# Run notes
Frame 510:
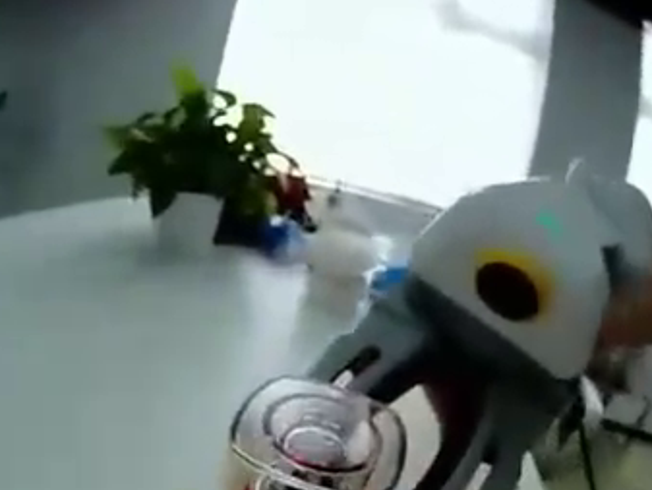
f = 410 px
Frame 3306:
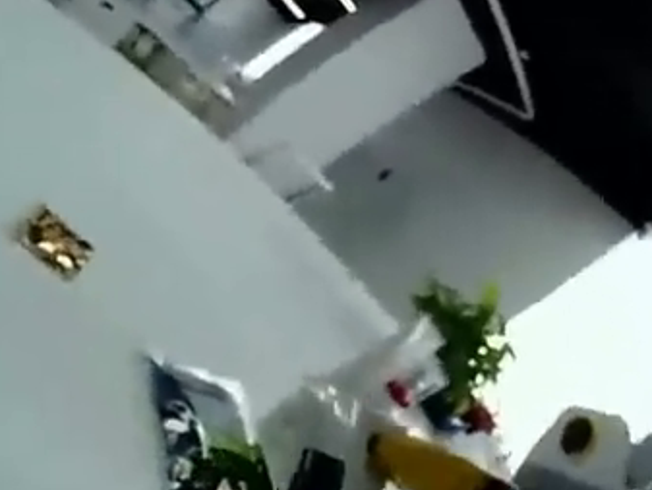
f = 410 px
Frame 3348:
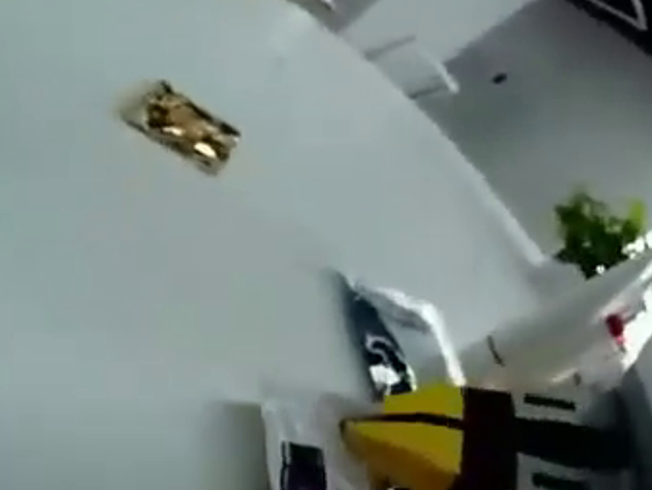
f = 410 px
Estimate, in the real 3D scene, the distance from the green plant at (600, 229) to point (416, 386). about 0.96m
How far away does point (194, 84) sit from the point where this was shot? about 0.25m
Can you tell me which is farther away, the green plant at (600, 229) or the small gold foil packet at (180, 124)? the green plant
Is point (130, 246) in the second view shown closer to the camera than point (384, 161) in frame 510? yes
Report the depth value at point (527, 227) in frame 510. about 0.12m
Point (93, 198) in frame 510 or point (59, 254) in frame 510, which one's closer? point (59, 254) in frame 510
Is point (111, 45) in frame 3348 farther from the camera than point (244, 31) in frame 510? no
